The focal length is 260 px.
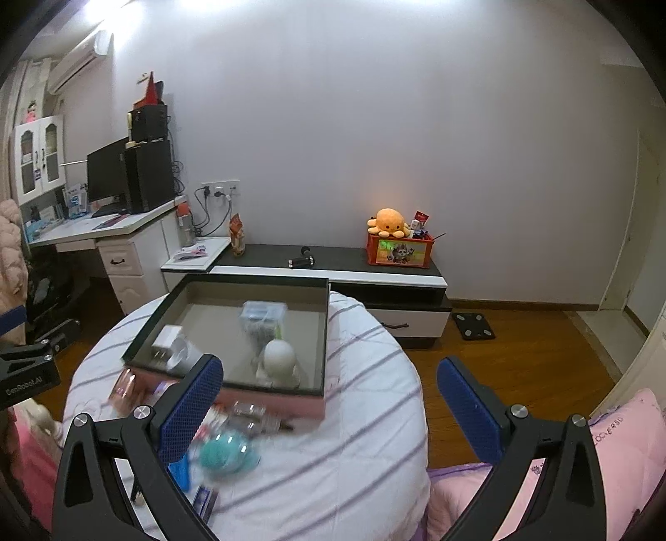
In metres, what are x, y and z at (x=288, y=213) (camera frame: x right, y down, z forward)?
(-0.219, -0.402, 1.384)

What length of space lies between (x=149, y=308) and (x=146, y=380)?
0.731 feet

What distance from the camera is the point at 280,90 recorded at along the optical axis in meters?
1.022

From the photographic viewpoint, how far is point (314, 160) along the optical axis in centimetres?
122.8

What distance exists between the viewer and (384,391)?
0.311 meters

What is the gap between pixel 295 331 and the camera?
0.406 meters

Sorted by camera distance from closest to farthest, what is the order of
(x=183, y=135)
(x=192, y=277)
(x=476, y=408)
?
(x=476, y=408), (x=192, y=277), (x=183, y=135)

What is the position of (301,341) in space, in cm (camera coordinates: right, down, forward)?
(-4.0, 8.6, 39.0)

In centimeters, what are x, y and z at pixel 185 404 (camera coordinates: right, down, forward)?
(-4.9, 4.1, 7.1)

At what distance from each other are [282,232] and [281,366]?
1.246 metres

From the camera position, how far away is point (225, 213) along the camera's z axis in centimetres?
138.2

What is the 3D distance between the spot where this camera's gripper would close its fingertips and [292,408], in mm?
178

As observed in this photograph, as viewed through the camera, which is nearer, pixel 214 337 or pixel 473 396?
pixel 473 396

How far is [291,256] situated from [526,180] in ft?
5.070

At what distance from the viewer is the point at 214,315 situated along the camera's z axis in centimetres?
43.1

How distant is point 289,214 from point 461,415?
1407 millimetres

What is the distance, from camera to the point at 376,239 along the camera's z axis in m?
1.221

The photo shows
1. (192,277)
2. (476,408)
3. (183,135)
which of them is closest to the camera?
(476,408)

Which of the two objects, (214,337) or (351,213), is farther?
(351,213)

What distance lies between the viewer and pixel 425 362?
1.244 m

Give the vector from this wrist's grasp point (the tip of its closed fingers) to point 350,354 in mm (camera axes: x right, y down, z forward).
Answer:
(32, 66, 240)

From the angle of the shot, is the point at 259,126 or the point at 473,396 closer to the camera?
the point at 473,396

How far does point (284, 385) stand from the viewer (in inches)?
11.35

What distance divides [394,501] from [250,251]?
136.8cm

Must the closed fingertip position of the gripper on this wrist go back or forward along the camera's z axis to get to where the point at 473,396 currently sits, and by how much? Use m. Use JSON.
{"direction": "back", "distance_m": 0.056}

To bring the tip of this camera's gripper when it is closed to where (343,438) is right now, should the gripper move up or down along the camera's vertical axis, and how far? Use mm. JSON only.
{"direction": "down", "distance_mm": 137}

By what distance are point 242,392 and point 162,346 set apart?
17.4 centimetres
